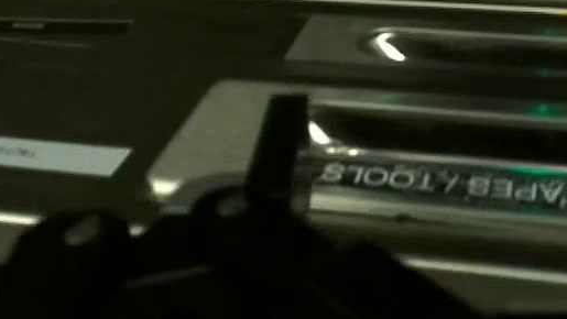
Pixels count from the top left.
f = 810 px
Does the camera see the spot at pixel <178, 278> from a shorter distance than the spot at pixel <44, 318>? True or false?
False.
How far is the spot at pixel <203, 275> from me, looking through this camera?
4.6 inches, roughly.
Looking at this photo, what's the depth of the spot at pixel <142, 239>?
Looks like 4.7 inches.
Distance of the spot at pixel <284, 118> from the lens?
Around 5.7 inches.
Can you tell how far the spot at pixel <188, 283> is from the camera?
Around 4.6 inches.
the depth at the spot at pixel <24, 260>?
Looks like 4.1 inches.
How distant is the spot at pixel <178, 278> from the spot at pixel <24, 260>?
Looks like 0.8 inches.
